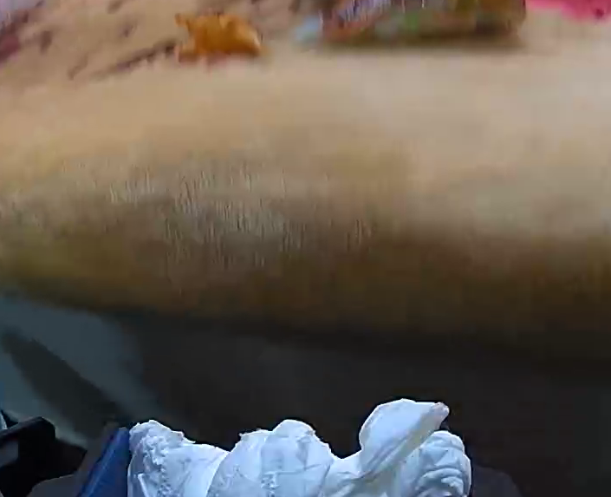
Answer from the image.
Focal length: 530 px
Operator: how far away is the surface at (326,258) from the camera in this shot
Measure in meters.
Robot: 0.195 m, roughly.
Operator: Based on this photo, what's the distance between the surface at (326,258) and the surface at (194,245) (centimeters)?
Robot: The distance is about 5.7 cm.
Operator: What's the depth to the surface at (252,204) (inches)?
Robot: It's 8.2 in away.
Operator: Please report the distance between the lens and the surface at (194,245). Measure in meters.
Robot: Somewhere near 0.215 m.
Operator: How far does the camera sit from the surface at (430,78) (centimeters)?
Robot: I'd say 25.8 cm.
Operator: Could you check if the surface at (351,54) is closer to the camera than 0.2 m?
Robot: No.
